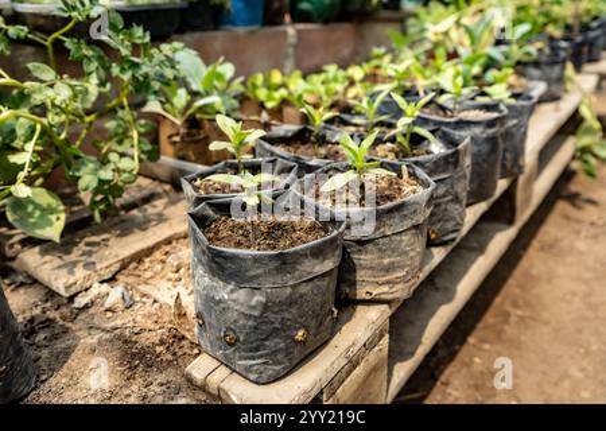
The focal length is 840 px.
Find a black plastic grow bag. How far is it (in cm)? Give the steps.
Location: (263, 298)
Edges: (193, 256), (327, 338)
Apparent size = √((327 - 193)² + (338 - 256)²) = 157 px
True size ≈ 12.5 cm
Depth = focal length · true size / apparent size = 840 · 12.5 / 157 = 66.9 cm
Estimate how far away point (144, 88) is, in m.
0.84
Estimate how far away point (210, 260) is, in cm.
66.4
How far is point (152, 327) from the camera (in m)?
0.77
